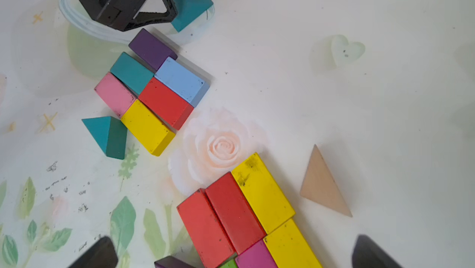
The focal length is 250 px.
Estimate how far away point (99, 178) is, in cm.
28.7
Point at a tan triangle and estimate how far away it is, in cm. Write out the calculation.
Pixel: (321, 190)
Endpoints: (302, 196), (334, 180)
Size in pixels = √((334 − 302)² + (196 − 180)²) = 36 px
Actual size ≈ 2.8 cm
Depth = focal length × actual size ÷ size in pixels = 250 × 2.8 ÷ 36 = 19.4 cm
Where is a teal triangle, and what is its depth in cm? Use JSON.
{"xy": [192, 1], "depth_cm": 31.0}
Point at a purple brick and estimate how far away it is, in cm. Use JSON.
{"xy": [150, 48], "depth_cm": 30.4}
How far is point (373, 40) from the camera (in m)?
0.255
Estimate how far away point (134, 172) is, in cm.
27.8
